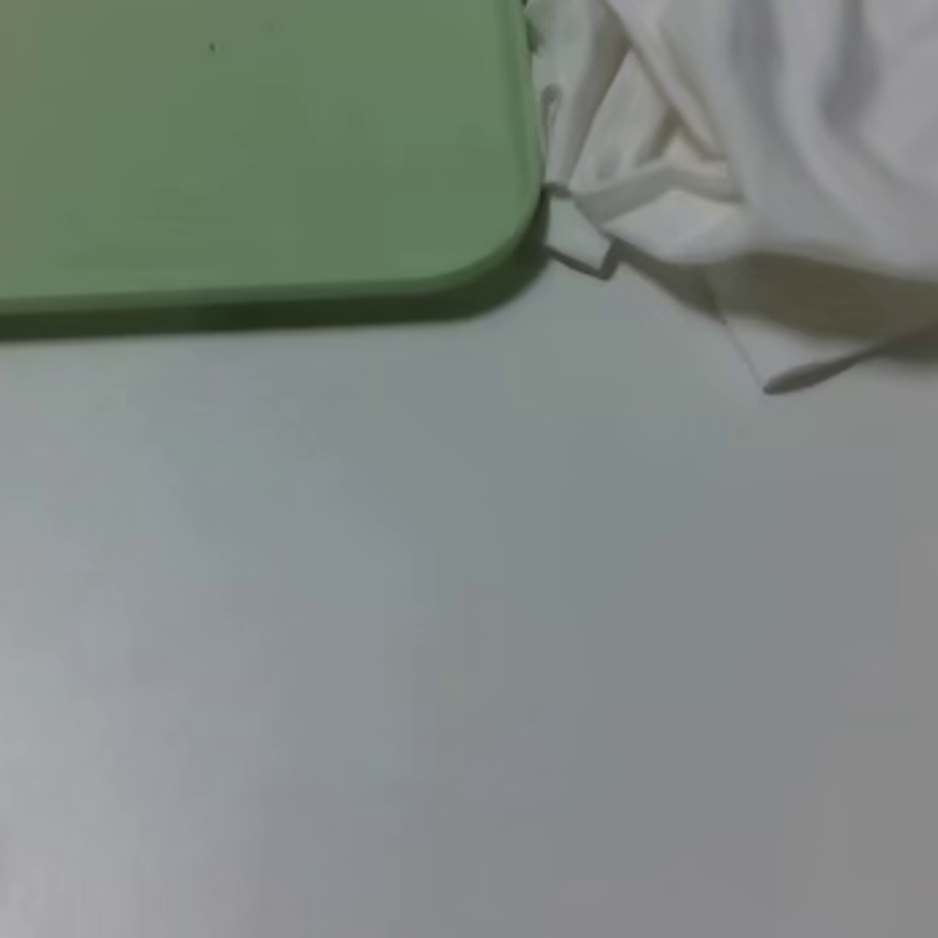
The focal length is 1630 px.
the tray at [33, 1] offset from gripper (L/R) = 9.3 cm left.
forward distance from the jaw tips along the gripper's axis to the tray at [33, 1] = 31.0 cm.
